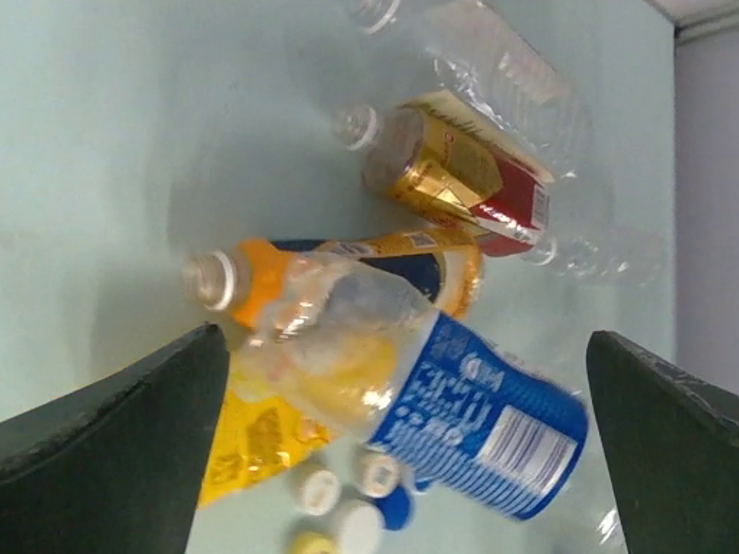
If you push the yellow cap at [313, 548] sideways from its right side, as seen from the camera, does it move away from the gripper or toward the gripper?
away from the gripper
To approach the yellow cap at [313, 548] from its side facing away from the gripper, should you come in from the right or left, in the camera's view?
left
